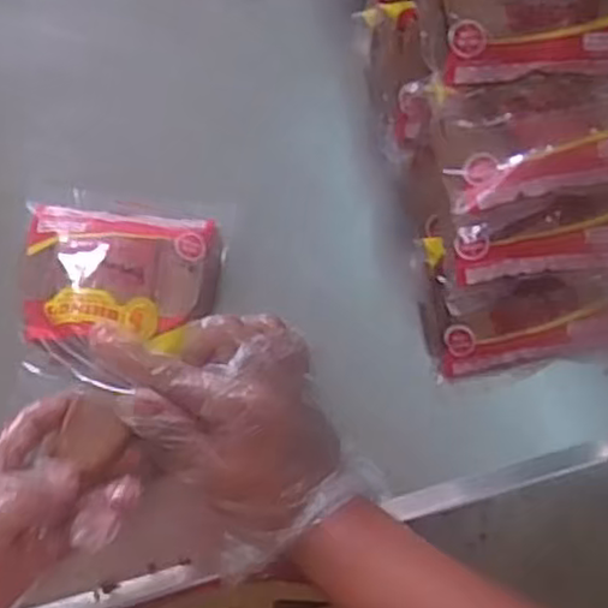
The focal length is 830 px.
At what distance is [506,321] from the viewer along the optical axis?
1.894ft

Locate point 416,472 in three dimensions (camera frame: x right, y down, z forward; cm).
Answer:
(8.2, 12.4, 61.2)

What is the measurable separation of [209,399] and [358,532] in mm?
127

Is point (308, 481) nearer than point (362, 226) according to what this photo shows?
Yes

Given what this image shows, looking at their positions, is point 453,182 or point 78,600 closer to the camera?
point 453,182

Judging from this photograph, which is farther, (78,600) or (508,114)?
(78,600)

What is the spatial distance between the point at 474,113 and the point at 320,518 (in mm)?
272

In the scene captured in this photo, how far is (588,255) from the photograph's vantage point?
21.43 inches

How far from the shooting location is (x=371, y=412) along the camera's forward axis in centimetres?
63.4

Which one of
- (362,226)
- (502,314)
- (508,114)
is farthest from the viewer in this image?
(362,226)

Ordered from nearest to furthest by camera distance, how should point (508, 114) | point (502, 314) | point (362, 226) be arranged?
point (508, 114), point (502, 314), point (362, 226)

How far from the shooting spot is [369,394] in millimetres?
640

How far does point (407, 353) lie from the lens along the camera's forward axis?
24.91 inches

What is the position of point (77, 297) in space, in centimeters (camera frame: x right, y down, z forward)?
(-15.0, -0.4, 55.3)

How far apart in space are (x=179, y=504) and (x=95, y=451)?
89mm

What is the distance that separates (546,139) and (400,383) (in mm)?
217

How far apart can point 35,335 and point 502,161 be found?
325mm

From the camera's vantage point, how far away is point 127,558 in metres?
0.58

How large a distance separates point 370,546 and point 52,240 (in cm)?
29.6

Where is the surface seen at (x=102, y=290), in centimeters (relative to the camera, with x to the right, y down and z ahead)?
(-13.4, -0.9, 55.6)

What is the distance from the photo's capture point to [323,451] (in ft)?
1.80

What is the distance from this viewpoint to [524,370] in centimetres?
60.8

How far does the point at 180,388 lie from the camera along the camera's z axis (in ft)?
1.70
